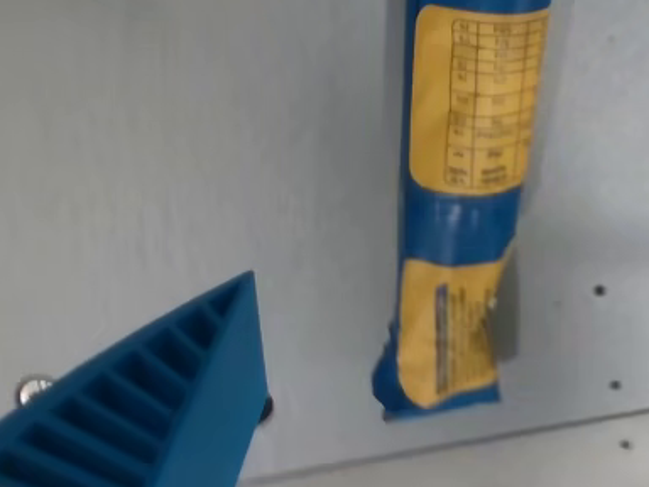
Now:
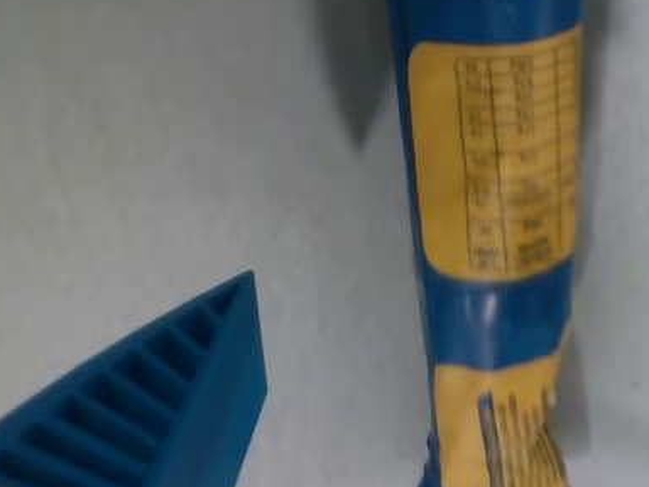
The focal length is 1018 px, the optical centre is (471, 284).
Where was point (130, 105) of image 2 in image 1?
[195, 26]
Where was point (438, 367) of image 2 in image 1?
[407, 261]
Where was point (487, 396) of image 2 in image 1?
[443, 287]
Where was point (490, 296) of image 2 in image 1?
[456, 206]
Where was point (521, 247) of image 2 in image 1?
[484, 171]
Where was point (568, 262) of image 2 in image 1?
[518, 190]
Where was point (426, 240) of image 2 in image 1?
[412, 158]
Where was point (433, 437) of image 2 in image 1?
[394, 321]
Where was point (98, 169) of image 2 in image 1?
[161, 74]
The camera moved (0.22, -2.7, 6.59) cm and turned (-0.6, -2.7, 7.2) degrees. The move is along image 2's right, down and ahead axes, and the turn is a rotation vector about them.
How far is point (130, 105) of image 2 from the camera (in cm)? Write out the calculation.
In image 1: (195, 26)
Lens distortion: small
Without the rotation = (195, 26) rotated by (0.6, 2.7, -7.2) degrees = (215, 51)
Shift in x = 215 − 130 = 85 px
Pixels from centre = 215 − 471 = -256 px
Depth = (focal length × move right − pixels from centre × move ahead) / shift = (1018 × 0.22 − (-256) × 6.59) / 85 = (223.96 − (-1687.04)) / 85 = 1911 / 85 = 22.5 cm
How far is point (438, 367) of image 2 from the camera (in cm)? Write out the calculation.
In image 1: (407, 261)
Lens distortion: small
Without the rotation = (407, 261) rotated by (0.6, 2.7, -7.2) degrees = (452, 256)
Shift in y = 256 − 367 = -111 px
Pixels from centre = 256 − 284 = -28 px
Depth = (focal length × move down − pixels from centre × move ahead) / shift = (1018 × (-2.7) − (-28) × 6.59) / (-111) = (-2748.6 − (-184.52)) / (-111) = -2564.08 / (-111) = 23.1 cm
